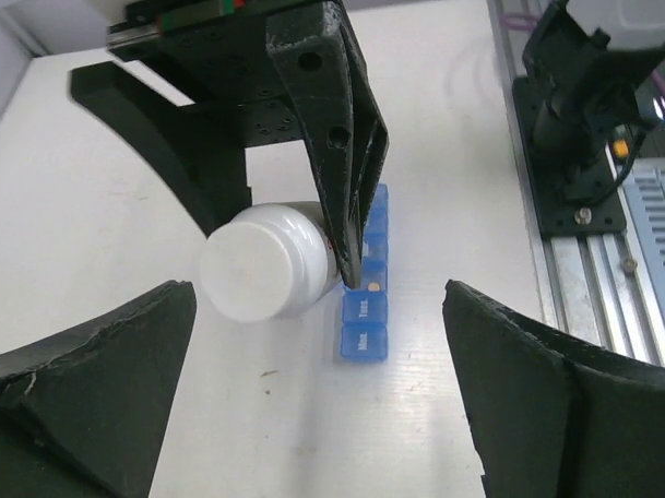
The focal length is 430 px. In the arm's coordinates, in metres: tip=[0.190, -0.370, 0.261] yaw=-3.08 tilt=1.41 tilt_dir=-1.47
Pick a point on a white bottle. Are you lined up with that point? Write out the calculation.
White bottle: at (268, 265)
Where the gripper would land if lowered vertically: (377, 406)
Error right in the picture ≈ -0.018 m
Error up in the picture ≈ 0.011 m
Picture right, in the arm's axes = (cos(yaw), sin(yaw)) = (cos(-3.08), sin(-3.08)) = (-0.998, -0.062)
Picture up, in the arm's axes = (-sin(yaw), cos(yaw)) = (0.062, -0.998)
Move = error right × picture right + error up × picture up = -0.018 × (-0.998, -0.062) + 0.011 × (0.062, -0.998) = (0.019, -0.010) m
New position = tip + move = (0.190, -0.370) + (0.019, -0.010) = (0.209, -0.380) m
Distance to move = √(0.019² + (-0.010)²) = 0.021 m
Lined up (within 0.02 m)? 0.021 ≥ 0.02, so no
